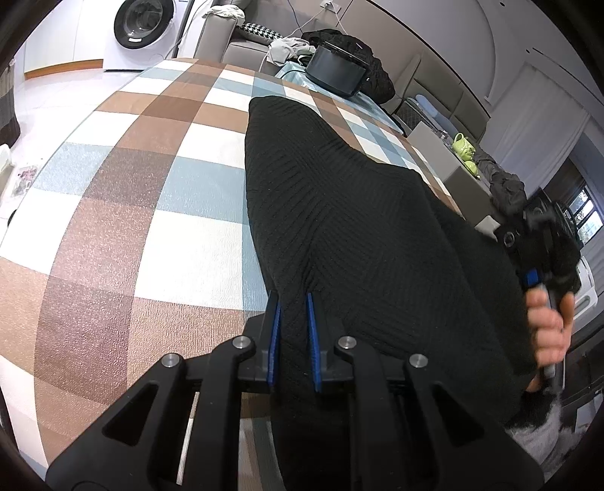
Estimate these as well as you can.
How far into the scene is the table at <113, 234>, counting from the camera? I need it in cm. 13.9 cm
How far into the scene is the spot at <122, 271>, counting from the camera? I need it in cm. 13.0 cm
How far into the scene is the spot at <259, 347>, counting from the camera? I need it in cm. 7.8 cm
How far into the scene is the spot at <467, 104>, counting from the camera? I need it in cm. 236.5 cm
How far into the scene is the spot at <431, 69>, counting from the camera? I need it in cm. 204.7 cm
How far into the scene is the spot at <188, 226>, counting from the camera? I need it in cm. 17.5 cm
